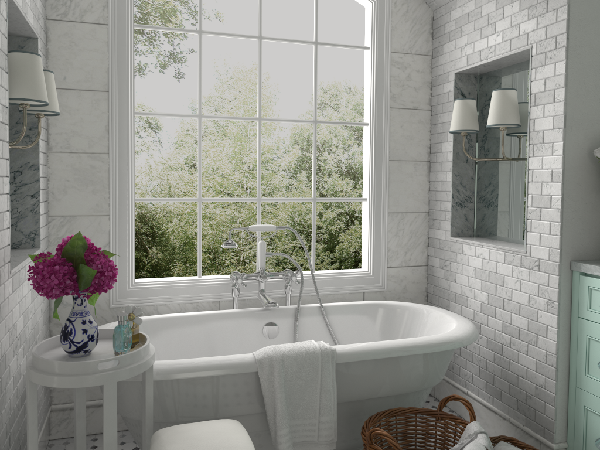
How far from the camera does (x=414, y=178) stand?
3686mm

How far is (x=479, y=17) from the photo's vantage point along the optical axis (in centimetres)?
318

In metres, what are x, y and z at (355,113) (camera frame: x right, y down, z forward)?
(0.96, -1.56, 9.03)

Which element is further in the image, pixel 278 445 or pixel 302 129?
pixel 302 129

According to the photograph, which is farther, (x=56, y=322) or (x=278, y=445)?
(x=56, y=322)

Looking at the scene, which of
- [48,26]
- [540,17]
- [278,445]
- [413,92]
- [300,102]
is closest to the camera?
[278,445]

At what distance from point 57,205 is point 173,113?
2.82 ft

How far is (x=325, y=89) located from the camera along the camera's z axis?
884 cm

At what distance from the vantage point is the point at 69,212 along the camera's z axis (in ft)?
9.87

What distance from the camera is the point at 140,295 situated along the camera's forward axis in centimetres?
315

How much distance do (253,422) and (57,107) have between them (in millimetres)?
1775

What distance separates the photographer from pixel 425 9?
365 cm

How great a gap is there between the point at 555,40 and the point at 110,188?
2.55m

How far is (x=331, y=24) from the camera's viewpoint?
28.9 feet

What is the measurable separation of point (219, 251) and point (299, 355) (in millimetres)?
6279

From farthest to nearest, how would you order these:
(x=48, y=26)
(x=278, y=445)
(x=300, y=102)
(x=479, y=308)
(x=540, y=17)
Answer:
(x=300, y=102) → (x=479, y=308) → (x=48, y=26) → (x=540, y=17) → (x=278, y=445)

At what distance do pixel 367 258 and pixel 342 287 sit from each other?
269 millimetres

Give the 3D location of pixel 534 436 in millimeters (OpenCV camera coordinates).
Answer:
(1241, 1239, 2753)

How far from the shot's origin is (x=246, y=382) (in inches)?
90.4

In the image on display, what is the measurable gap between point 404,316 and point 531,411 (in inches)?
33.8

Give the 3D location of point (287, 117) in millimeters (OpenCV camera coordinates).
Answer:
(-210, -1429, 8661)

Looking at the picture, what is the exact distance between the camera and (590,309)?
98.7 inches
